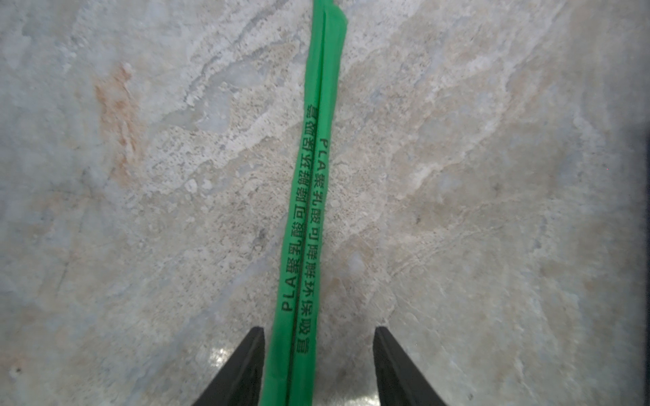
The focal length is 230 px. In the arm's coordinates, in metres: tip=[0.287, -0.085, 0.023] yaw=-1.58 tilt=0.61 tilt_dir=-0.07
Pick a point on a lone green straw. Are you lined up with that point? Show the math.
Lone green straw: pixel (309, 211)
Spot straight below the gripper: (321, 328)
Error right in the picture ≈ -0.005 m
Error up in the picture ≈ 0.049 m
Picture right, in the arm's axes = (cos(yaw), sin(yaw)) = (cos(-1.58), sin(-1.58)) = (-0.009, -1.000)
Picture up, in the arm's axes = (-sin(yaw), cos(yaw)) = (1.000, -0.009)
Move = error right × picture right + error up × picture up = -0.005 × (-0.009, -1.000) + 0.049 × (1.000, -0.009) = (0.049, 0.005) m
Goal = tip + move = (0.287, -0.085) + (0.049, 0.005) = (0.336, -0.080) m
Length of the move = √(0.049² + 0.005²) = 0.049 m
Lined up (within 0.02 m)? 0.049 ≥ 0.02, so no
